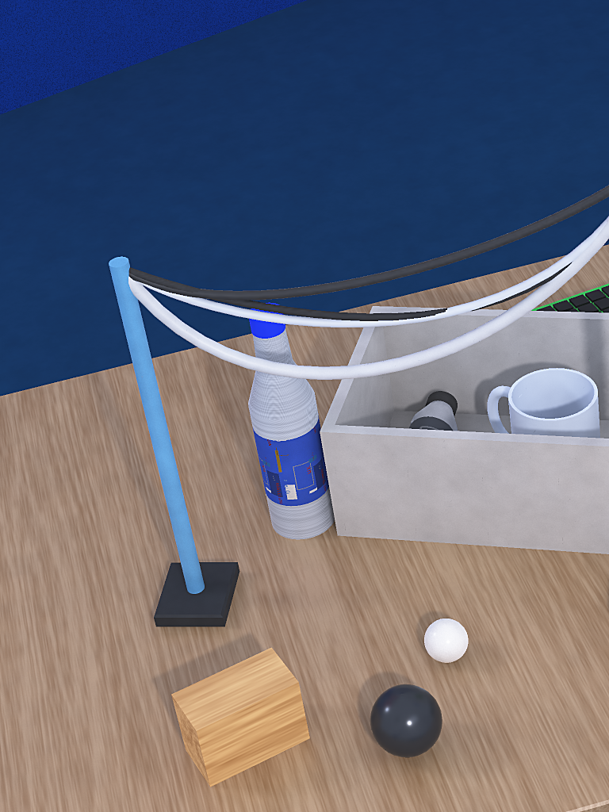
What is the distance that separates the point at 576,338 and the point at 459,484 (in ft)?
0.676

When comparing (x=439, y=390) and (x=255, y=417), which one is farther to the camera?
(x=439, y=390)

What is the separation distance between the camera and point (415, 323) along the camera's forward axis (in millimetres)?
1703

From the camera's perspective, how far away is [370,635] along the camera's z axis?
1522 millimetres

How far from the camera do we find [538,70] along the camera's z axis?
410.4 centimetres

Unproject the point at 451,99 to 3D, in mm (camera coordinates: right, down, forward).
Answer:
(334, -696, 4047)

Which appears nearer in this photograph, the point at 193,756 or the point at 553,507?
the point at 193,756

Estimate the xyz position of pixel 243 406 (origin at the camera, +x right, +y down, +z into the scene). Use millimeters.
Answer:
(-63, 0, 1821)

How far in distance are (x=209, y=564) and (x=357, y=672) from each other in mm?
192

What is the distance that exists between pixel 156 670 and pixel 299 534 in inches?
7.75

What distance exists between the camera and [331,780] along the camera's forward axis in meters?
1.396

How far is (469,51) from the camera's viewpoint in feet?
13.890

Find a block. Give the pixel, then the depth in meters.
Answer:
(241, 716), 1.387 meters

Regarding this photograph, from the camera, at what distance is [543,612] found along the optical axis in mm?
1515

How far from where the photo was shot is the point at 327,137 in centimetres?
398.2

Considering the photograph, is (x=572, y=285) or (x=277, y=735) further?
(x=572, y=285)

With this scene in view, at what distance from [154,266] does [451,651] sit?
226.5cm

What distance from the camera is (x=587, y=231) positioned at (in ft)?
11.502
